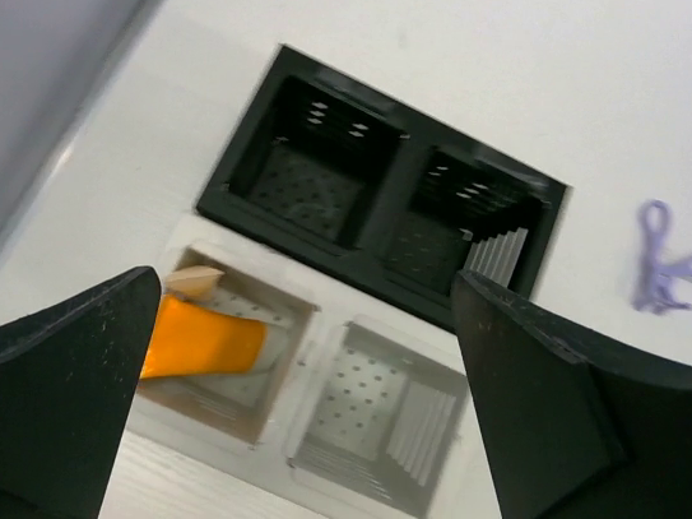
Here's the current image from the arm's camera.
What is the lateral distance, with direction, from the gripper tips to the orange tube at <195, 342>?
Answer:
Estimate: 2.5 inches to the left.
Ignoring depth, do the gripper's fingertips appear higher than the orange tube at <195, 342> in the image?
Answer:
Yes.
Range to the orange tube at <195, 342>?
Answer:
The camera is 10.3 inches from the orange tube at <195, 342>.
